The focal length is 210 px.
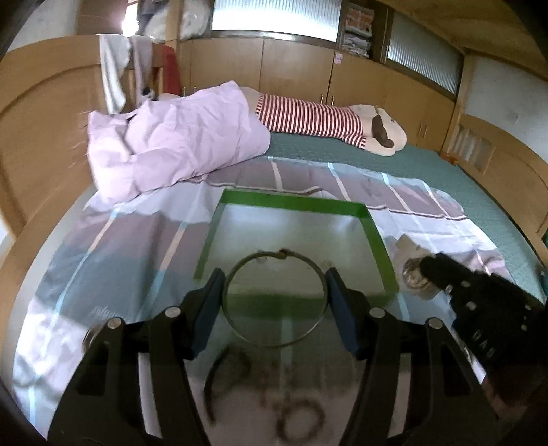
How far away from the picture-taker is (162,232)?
371mm

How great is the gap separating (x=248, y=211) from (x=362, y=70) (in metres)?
1.125

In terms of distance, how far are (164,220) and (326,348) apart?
378 millimetres

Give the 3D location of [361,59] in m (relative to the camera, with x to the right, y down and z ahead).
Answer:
(0.495, -0.902, 0.869)

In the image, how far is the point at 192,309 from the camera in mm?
75

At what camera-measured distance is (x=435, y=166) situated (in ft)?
3.050

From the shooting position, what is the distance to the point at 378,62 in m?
0.900

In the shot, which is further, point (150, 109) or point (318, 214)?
point (150, 109)

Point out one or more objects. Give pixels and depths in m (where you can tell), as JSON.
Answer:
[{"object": "green-rimmed tray", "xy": [295, 203], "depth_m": 0.399}, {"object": "pink quilt", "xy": [171, 143], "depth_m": 0.470}, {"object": "thin metal bangle", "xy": [275, 298]}, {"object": "striped plush toy", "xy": [325, 119], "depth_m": 0.887}]

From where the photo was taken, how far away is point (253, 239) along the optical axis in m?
0.386

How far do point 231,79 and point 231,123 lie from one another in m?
0.603

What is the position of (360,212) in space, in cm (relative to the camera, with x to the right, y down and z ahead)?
(17.3, -1.1, 39.6)

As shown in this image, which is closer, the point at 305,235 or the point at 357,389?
the point at 357,389

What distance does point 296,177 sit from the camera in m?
0.594

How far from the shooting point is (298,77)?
95.2cm

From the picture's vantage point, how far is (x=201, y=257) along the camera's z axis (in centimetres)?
26.3

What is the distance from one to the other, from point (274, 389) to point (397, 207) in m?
0.548

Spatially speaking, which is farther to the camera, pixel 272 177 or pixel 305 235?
pixel 272 177
